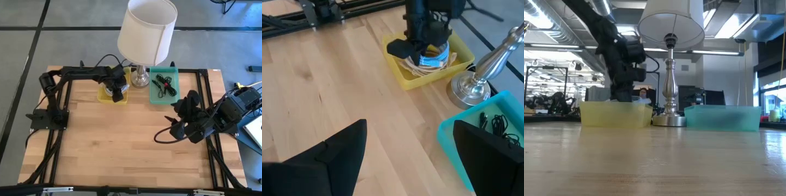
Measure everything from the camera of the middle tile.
Prompt: Is the coil at <435, 58> right of the gripper or left of it? Use a full sentence.
Response: Aligning the TCP with the coil at <435, 58> requires a shift to the right.

Prompt: How far is the bin at <402, 79> from the end of the gripper fingers? In cm, please. Use a full sentence.
Response: Measured at the fingertips, my distance to the bin at <402, 79> is 42.3 centimeters.

Prompt: What advance is still needed to bring the fingertips level with the coil at <435, 58>? In cm, please. Use a full sentence.
Response: The remaining forward travel before the fingers are even with the coil at <435, 58> is 42.8 centimeters.

